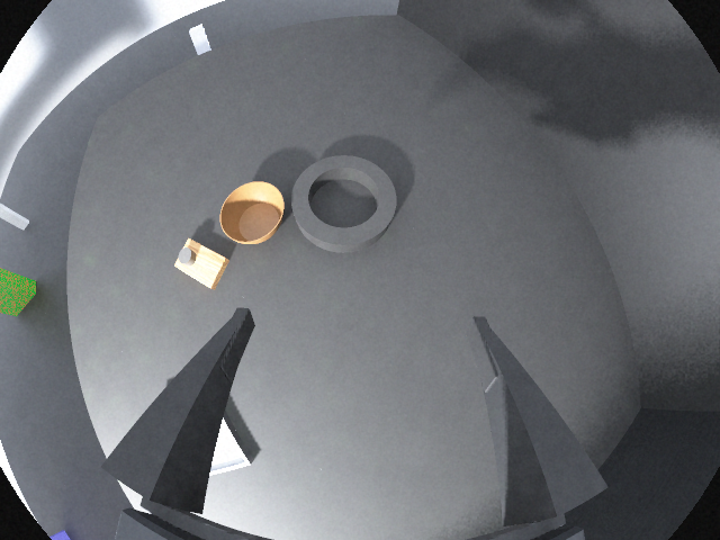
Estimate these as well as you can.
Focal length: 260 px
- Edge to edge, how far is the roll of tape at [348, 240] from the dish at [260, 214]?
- Approx. 0.8 cm.
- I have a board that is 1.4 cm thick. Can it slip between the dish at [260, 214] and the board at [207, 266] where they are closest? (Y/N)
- Y.
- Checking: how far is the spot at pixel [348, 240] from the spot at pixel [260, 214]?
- Approx. 11.1 cm.
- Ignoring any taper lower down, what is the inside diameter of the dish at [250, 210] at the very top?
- Approx. 7.0 cm.
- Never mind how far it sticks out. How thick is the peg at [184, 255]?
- Approx. 1.9 cm.
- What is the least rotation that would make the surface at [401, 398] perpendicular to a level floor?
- Approx. 90°.
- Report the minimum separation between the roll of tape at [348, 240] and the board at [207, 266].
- Approx. 8.7 cm.
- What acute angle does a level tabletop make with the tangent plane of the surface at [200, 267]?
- Approx. 1°.
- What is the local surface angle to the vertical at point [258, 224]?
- Approx. 90°.
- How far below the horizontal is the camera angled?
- Approx. 75°.
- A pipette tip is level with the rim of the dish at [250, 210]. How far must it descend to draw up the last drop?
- Approx. 2.9 cm.
